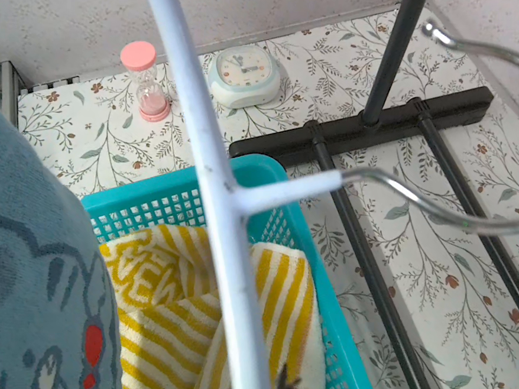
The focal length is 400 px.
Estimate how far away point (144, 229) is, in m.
0.415
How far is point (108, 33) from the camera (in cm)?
64.5
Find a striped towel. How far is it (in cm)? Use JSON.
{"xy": [173, 346], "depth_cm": 35.2}
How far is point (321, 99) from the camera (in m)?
0.612
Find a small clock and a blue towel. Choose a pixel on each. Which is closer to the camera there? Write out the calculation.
Small clock: pixel (244, 72), depth ≈ 59.5 cm
Blue towel: pixel (7, 343), depth ≈ 11.4 cm
Comparison: 11.4 < 59.5
Answer: blue towel
